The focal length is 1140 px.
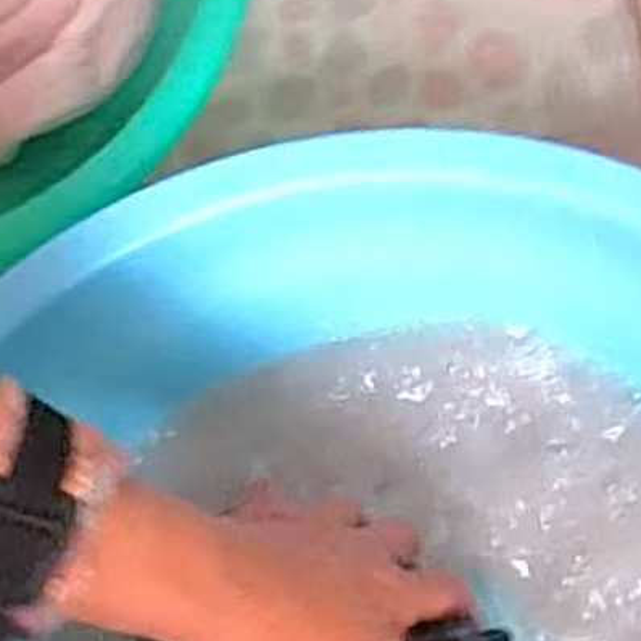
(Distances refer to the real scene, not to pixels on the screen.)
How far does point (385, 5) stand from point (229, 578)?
0.401 m

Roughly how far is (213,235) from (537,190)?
5.39 inches

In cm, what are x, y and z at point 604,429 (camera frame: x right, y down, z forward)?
(13.7, 5.2, 53.8)

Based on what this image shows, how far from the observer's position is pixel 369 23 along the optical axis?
26.45 inches

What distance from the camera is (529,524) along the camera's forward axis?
0.536m

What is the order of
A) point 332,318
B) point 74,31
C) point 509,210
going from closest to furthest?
point 509,210, point 332,318, point 74,31

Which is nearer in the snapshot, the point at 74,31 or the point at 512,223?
the point at 512,223

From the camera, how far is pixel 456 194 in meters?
0.477

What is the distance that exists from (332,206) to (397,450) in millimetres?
136

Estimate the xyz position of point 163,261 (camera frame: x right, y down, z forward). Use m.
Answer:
(-0.065, -0.025, 0.486)

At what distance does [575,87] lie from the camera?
2.128 ft

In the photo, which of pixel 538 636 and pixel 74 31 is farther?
pixel 74 31

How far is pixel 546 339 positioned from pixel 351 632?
0.184 metres

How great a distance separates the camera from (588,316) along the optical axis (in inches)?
20.23

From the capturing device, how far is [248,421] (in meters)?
0.555

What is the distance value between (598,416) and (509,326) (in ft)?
0.202

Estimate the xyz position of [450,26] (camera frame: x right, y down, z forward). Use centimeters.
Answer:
(7.7, -17.4, 66.6)

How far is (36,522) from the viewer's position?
34.2cm

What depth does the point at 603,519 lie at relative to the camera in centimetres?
52.8

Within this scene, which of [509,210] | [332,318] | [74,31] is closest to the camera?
[509,210]

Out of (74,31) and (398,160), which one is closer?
(398,160)

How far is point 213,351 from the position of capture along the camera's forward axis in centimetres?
53.3

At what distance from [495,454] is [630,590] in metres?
0.089
